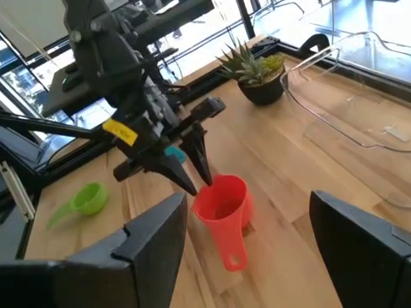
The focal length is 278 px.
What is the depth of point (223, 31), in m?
3.26
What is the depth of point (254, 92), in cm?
56.1
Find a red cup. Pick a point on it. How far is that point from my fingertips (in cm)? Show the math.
Where the fingertips would meet: pixel (252, 202), depth ≈ 10.9 cm
Red cup: pixel (222, 205), depth ≈ 41.1 cm
Forward = object depth - fingertip depth = 41.1 - 10.9 = 30.2 cm
Right of the fingertips ≈ -1.5 cm
Down from the fingertips ≈ 5.7 cm
Straight-line distance = √(forward² + right² + down²) = √(30.2² + (-1.5)² + 5.7²) = 30.8 cm
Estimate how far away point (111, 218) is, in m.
0.52
